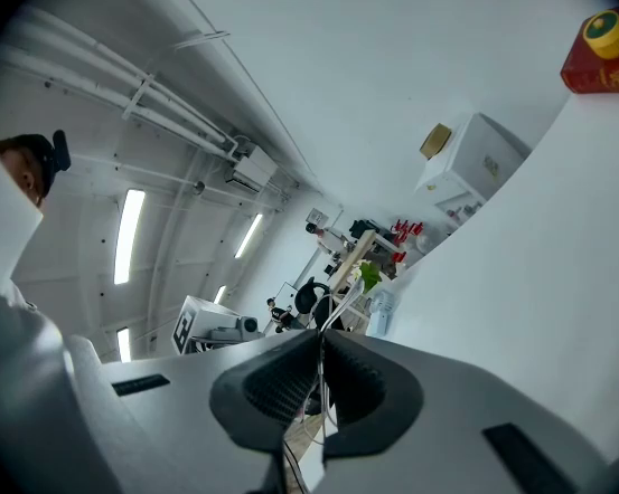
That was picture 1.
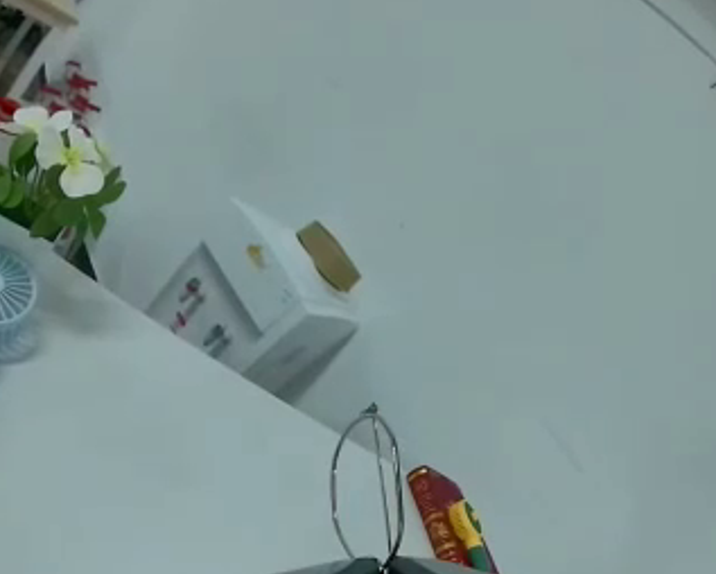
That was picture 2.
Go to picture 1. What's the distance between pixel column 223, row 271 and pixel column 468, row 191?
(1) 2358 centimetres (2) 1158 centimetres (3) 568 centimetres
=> (3) 568 centimetres
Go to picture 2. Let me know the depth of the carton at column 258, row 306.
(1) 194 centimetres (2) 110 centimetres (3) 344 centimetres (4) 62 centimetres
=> (4) 62 centimetres
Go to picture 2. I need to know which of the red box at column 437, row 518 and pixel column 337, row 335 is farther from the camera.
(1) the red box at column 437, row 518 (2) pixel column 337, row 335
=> (2) pixel column 337, row 335
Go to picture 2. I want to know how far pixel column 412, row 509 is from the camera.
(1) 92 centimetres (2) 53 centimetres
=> (2) 53 centimetres
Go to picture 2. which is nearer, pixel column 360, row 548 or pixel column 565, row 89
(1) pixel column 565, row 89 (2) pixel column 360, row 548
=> (2) pixel column 360, row 548
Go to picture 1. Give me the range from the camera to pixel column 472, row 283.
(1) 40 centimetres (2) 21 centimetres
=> (2) 21 centimetres
